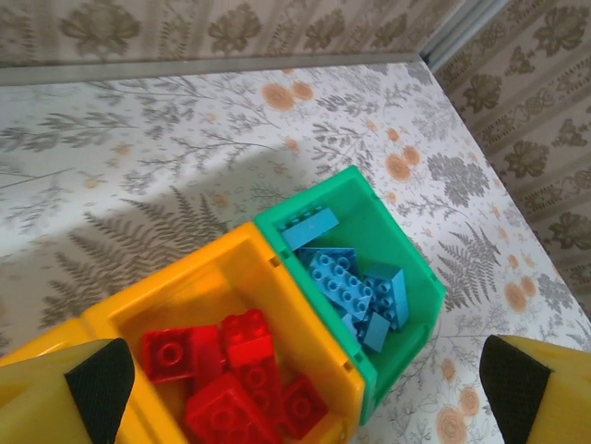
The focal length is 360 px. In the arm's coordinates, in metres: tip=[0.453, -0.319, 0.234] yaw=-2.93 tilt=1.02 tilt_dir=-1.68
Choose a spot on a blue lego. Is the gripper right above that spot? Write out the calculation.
Blue lego: at (339, 286)
Where the gripper would land: (175, 393)
Error right in the image ~ 0.117 m
Error up in the image ~ 0.084 m
Image right, in the arm's axes = (cos(yaw), sin(yaw)) = (cos(-2.93), sin(-2.93)) = (-0.978, -0.210)
Image up, in the arm's axes = (-sin(yaw), cos(yaw)) = (0.210, -0.978)
Move = error right * image right + error up * image up = 0.117 * (-0.978, -0.210) + 0.084 * (0.210, -0.978) = (-0.097, -0.107) m
Target = tip + move = (0.453, -0.319) + (-0.097, -0.107) = (0.356, -0.426) m
Length of the move = sqrt((-0.097)**2 + (-0.107)**2) = 0.144 m
Lined up (within 0.02 m)? 0.144 >= 0.02, so no
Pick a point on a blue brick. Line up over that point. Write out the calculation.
Blue brick: at (379, 326)
Where the gripper would land: (175, 393)
Error right in the image ~ 0.166 m
Error up in the image ~ 0.056 m
Image right, in the arm's axes = (cos(yaw), sin(yaw)) = (cos(-2.93), sin(-2.93)) = (-0.978, -0.210)
Image up, in the arm's axes = (-sin(yaw), cos(yaw)) = (0.210, -0.978)
Move = error right * image right + error up * image up = 0.166 * (-0.978, -0.210) + 0.056 * (0.210, -0.978) = (-0.151, -0.090) m
Target = tip + move = (0.453, -0.319) + (-0.151, -0.090) = (0.302, -0.409) m
Length of the move = sqrt((-0.151)**2 + (-0.090)**2) = 0.176 m
Lined up before the move (within 0.02 m)? 0.176 >= 0.02, so no
